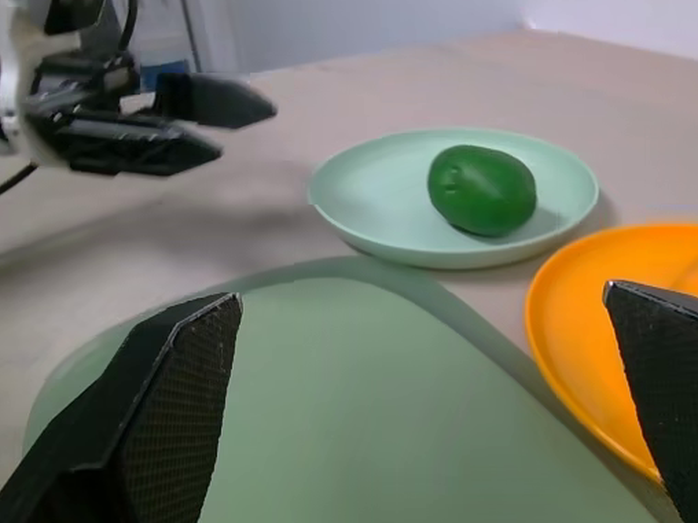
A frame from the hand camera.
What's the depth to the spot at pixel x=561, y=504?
19 centimetres

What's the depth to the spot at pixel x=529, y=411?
22 centimetres

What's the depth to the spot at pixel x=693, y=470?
7 centimetres

